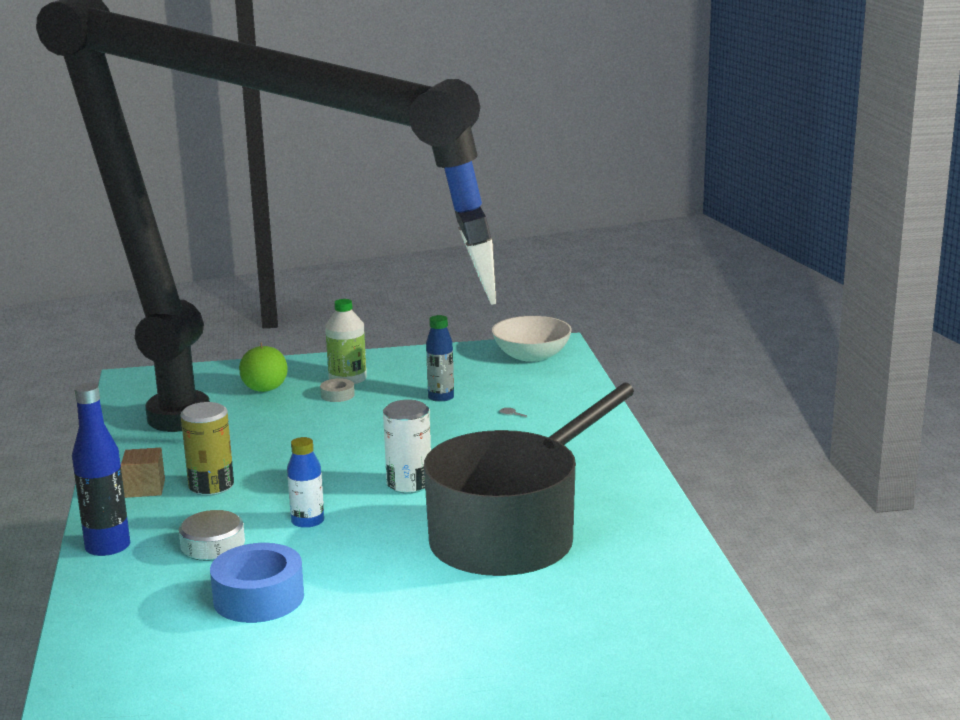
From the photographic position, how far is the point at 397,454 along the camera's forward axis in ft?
6.579

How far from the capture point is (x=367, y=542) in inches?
74.78

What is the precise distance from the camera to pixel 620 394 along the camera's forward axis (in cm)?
200.1

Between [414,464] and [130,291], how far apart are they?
3.251 m

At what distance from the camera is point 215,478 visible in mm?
2025

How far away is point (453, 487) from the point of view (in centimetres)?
195.0

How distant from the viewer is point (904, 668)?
2.784 m

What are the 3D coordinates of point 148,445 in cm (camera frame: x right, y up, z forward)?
(-51.6, -13.3, 220.0)

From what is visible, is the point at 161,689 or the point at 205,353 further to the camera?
the point at 205,353

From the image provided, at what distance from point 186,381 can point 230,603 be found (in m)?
0.609

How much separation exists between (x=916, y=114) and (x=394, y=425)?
5.243ft

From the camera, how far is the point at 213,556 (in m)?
1.856

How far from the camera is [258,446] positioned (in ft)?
7.179

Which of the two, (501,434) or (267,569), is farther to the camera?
(501,434)

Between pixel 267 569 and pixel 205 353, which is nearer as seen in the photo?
pixel 267 569

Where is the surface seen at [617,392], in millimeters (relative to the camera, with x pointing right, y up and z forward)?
(195, -46, 2001)

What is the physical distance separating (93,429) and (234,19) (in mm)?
3293
